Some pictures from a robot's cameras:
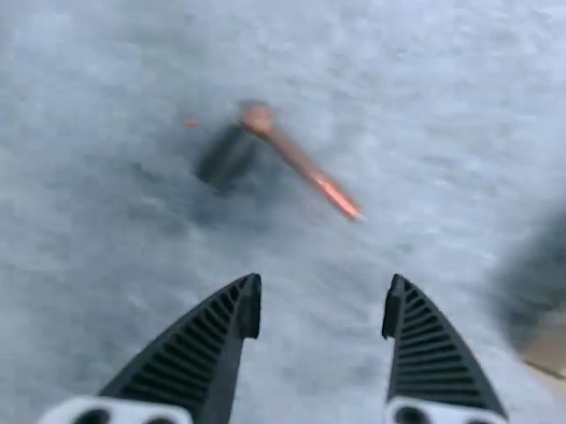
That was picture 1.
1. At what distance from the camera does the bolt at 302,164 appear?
Somewhere near 8.1 inches.
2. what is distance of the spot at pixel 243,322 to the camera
I'd say 4.5 inches.
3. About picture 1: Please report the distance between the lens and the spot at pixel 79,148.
About 8.6 inches.
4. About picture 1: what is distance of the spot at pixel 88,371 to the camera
That's 7.8 inches.
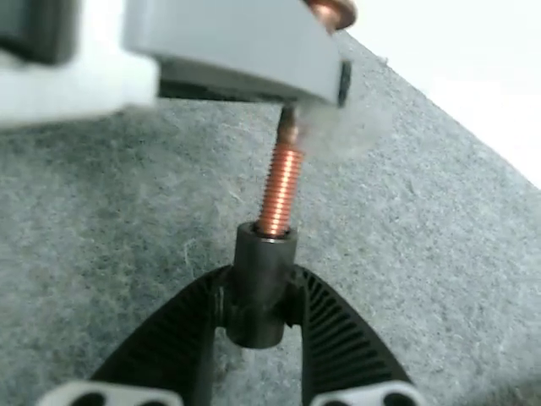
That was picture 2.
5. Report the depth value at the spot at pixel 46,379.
Depth: 6.0 inches.
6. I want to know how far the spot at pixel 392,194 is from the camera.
I'd estimate 12.3 inches.
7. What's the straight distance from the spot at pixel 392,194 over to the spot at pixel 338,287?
Somewhere around 4.5 inches.
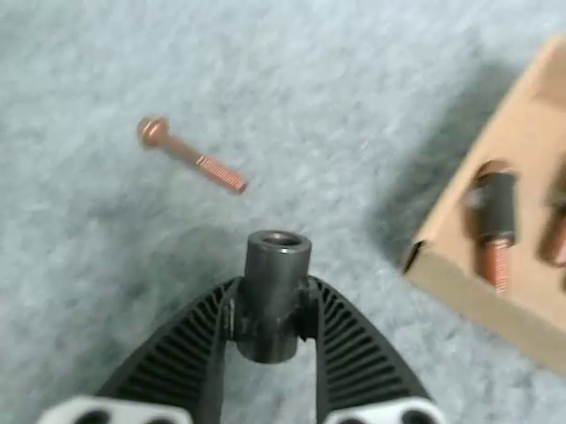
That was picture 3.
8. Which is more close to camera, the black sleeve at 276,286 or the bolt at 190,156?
The black sleeve is closer to the camera.
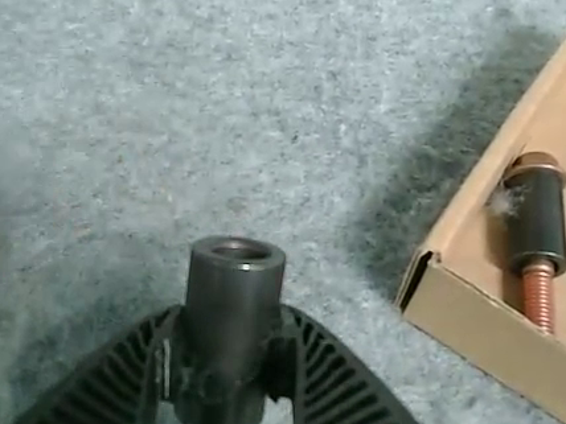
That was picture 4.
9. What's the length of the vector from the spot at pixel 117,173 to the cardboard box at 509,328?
Close to 5.7 inches.
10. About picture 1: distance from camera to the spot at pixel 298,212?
Close to 8.1 inches.
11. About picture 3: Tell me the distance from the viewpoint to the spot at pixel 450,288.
Close to 6.9 inches.
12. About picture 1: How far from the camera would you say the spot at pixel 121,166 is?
Estimated at 8.5 inches.
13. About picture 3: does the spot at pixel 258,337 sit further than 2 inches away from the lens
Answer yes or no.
yes
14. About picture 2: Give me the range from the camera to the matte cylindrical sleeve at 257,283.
Around 4.4 inches.
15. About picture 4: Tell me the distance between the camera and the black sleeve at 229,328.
Somewhere near 4.3 inches.
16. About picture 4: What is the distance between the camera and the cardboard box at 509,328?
Maybe 6.4 inches.
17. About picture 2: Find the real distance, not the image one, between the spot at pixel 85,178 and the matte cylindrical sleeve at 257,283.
Just about 5.9 inches.
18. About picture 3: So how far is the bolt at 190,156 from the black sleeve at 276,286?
About 5.6 inches, straight-line.
